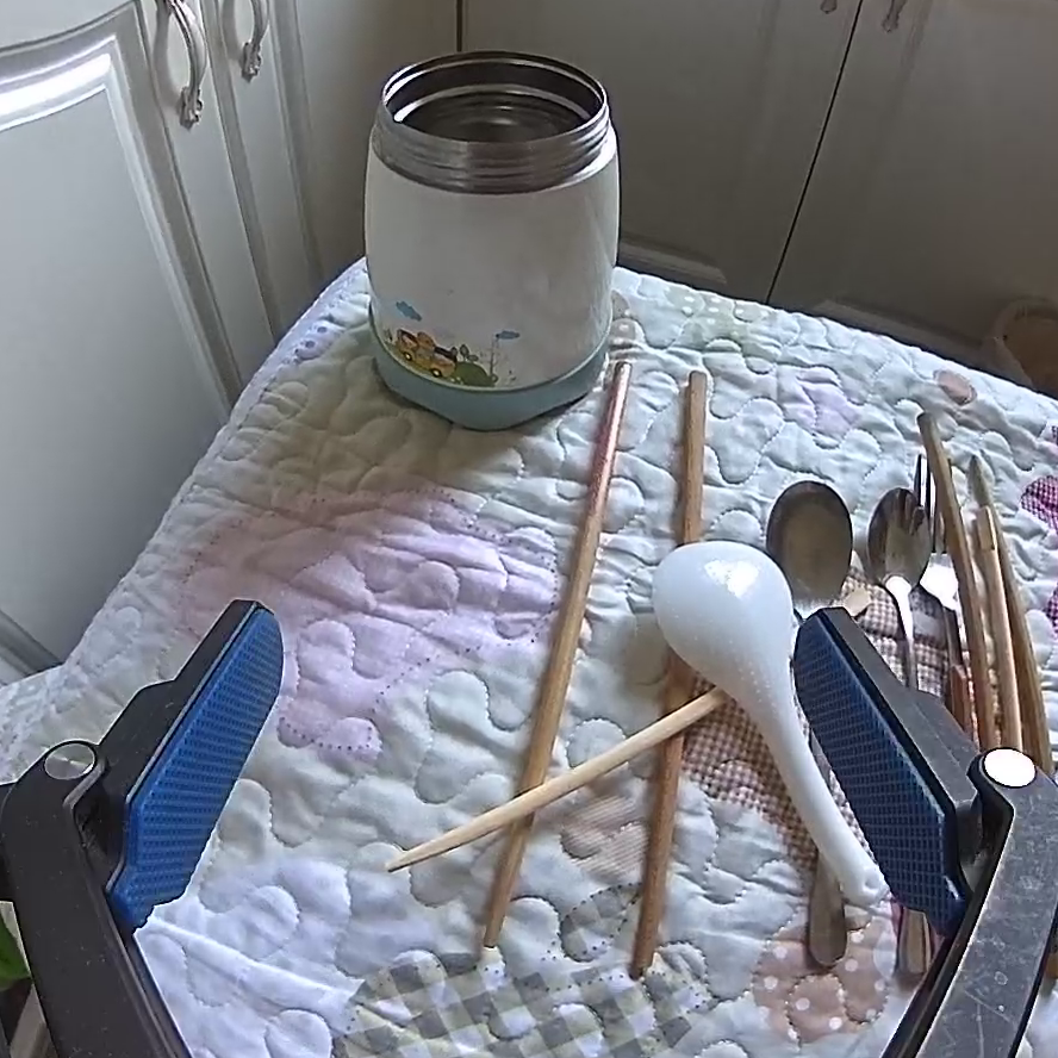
Input: distance camera the paler chopstick
Options: 212 mm | 303 mm
Output: 212 mm
Input: the white jar how wide
Options: 23 mm | 47 mm | 94 mm
Output: 94 mm
